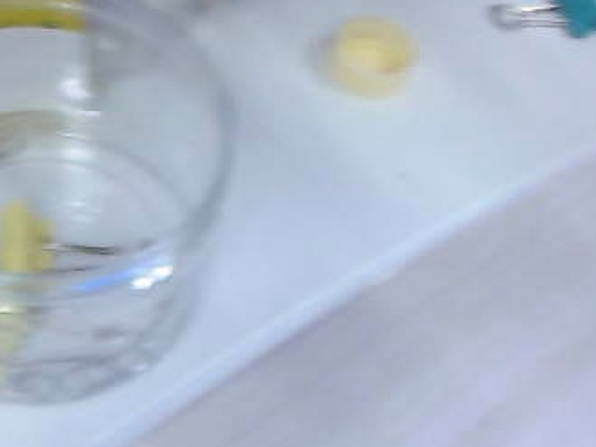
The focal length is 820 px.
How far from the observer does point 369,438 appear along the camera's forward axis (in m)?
0.305

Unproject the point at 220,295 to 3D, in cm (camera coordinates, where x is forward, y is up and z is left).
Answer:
(25.9, -2.3, 2.4)

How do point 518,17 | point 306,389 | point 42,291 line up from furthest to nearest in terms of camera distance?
point 518,17 → point 306,389 → point 42,291

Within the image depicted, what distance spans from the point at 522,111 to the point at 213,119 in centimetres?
12.6

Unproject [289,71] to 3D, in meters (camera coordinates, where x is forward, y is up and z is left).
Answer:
(0.319, 0.058, 0.003)

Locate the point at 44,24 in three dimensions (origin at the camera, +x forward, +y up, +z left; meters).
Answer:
(0.246, 0.059, 0.076)

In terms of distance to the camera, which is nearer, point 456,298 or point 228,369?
point 228,369

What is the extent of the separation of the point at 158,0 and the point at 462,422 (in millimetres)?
201

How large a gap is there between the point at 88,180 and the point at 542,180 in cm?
16.9

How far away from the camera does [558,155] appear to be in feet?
1.071

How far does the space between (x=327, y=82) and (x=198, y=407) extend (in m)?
0.132

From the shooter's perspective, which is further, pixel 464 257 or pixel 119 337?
pixel 464 257

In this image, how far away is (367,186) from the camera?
0.297 metres

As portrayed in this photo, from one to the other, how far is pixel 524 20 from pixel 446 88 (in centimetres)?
6.0

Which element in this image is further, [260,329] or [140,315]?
[260,329]

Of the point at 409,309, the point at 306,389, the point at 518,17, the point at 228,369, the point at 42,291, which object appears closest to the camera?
the point at 42,291

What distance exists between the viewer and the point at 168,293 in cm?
23.3

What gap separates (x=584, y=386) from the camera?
33.9 centimetres

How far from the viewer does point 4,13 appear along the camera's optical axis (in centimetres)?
23.8

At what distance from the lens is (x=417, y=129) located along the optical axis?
0.317 meters

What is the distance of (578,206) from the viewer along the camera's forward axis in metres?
0.390

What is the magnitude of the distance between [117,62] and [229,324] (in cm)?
10.1

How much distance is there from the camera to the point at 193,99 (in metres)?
0.301
